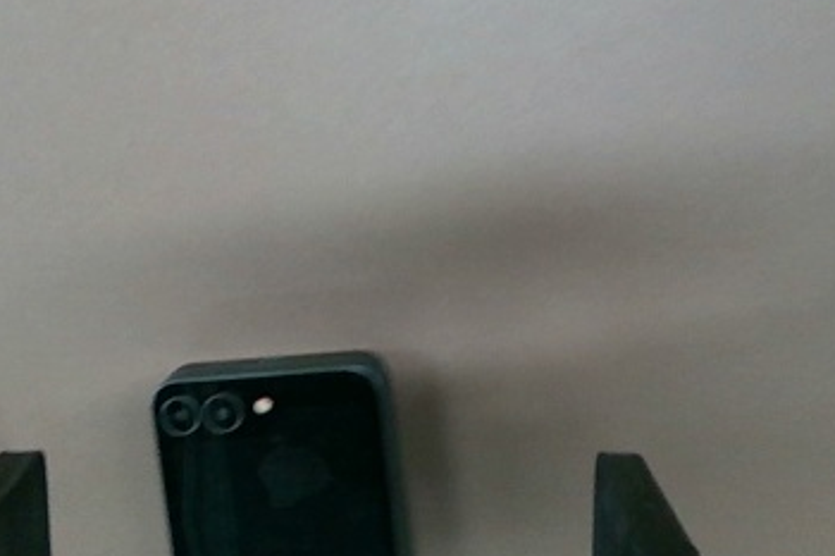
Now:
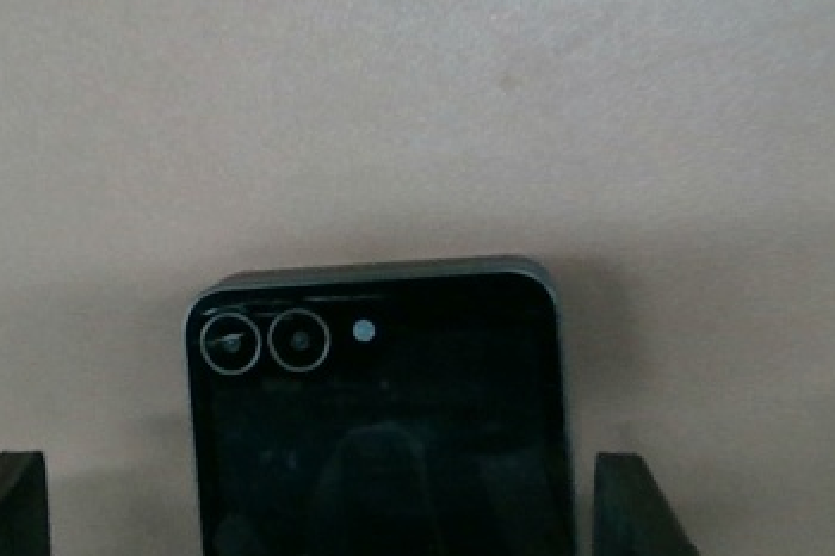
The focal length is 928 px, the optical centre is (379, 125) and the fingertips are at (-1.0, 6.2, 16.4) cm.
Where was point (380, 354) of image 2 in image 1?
[274, 419]
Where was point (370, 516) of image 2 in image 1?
[274, 521]
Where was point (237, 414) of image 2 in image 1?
[188, 459]
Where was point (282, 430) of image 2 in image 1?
[216, 470]
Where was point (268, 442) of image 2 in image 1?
[208, 477]
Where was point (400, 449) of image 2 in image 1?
[289, 479]
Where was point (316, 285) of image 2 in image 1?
[230, 378]
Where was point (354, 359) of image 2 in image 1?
[258, 423]
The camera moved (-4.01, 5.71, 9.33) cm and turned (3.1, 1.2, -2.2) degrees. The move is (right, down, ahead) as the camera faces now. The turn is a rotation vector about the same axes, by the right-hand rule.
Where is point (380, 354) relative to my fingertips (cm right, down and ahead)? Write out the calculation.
In image 1: (274, 419)
Lens distortion: small
Without the rotation = (274, 419) rotated by (-3.1, -1.2, 2.2) degrees = (240, 471)
Disparity in x = 240 - 380 = -140 px
Pixels from centre = 240 - 379 = -139 px
Depth = (focal length * move right - pixels from centre * move ahead) / disparity = (928 * (-4.01) - (-139) * 9.33) / (-140) = (-3721.28 - (-1296.87)) / (-140) = -2424.41 / (-140) = 17.3 cm
Right of the camera = (x - centre x) * depth / focal length = (380 - 379) * 17.3 / 928 = 0.0 cm
Down from the camera = (y - centre y) * depth / focal length = (354 - 125) * 17.3 / 928 = 4.3 cm
From the fingertips = (right, down, depth) - fingertips = (0.0, 4.3, 17.3) - (-1.0, 6.2, 16.4) = (1.0, -1.9, 0.9) cm
Would closing now pinch that exact spot? no
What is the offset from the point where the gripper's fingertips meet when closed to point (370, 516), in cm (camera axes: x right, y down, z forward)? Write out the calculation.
In image 1: (274, 521)
Lens distortion: small
Without the rotation = (274, 521) rotated by (-3.1, -1.2, 2.2) degrees = (235, 578)
Disparity in x = 235 - 370 = -135 px
Pixels from centre = 235 - 379 = -144 px
Depth = (focal length * move right - pixels from centre * move ahead) / disparity = (928 * (-4.01) - (-144) * 9.33) / (-135) = (-3721.28 - (-1343.52)) / (-135) = -2377.76 / (-135) = 17.6 cm
Right of the camera = (x - centre x) * depth / focal length = (370 - 379) * 17.6 / 928 = -0.2 cm
Down from the camera = (y - centre y) * depth / focal length = (516 - 125) * 17.6 / 928 = 7.4 cm
From the fingertips = (right, down, depth) - fingertips = (-0.2, 7.4, 17.6) - (-1.0, 6.2, 16.4) = (0.8, 1.2, 1.2) cm
Would closing now pinch that exact spot? maybe
